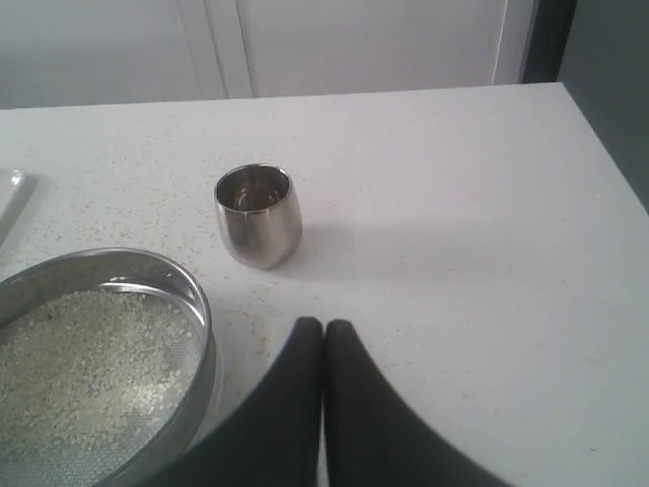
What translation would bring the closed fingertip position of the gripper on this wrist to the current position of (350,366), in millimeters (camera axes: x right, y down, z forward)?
(6, -5, -28)

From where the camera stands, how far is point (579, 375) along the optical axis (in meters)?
0.36

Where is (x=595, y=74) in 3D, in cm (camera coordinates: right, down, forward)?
(42.5, -23.0, 78.8)

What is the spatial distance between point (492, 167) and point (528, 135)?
0.08 meters

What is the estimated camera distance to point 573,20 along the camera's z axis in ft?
2.92

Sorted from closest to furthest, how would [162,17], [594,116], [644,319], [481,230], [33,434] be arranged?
1. [33,434]
2. [644,319]
3. [481,230]
4. [594,116]
5. [162,17]

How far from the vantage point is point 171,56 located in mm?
1024

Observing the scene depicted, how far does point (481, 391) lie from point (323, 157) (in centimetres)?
31.2

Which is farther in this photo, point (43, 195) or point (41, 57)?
point (41, 57)

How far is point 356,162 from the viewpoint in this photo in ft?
1.85

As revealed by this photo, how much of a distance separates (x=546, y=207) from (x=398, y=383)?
240 mm

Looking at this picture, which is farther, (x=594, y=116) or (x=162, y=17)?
(x=162, y=17)

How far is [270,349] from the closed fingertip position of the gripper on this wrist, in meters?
0.29

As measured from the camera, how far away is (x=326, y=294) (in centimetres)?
42.9

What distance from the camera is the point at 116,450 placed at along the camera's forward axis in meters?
0.34

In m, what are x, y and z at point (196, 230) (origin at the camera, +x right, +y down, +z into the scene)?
(-0.127, 0.009, 0.502)

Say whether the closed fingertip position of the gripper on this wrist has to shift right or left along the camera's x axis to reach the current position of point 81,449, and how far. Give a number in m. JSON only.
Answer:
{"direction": "left", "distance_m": 0.166}

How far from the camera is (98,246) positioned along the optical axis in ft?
1.63

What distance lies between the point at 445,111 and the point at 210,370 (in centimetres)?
42.8

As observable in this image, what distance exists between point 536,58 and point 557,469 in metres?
0.84

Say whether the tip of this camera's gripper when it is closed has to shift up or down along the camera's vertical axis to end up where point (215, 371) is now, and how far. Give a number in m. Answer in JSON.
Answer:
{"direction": "down", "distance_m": 0.080}

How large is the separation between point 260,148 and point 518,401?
15.34 inches

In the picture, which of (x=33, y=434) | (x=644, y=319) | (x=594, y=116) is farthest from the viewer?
(x=594, y=116)

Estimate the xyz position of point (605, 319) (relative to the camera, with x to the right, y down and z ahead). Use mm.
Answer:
(219, 75, 390)

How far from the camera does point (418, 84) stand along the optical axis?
41.44 inches

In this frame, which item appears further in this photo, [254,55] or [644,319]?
[254,55]

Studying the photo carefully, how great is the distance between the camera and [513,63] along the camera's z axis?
101.8 cm
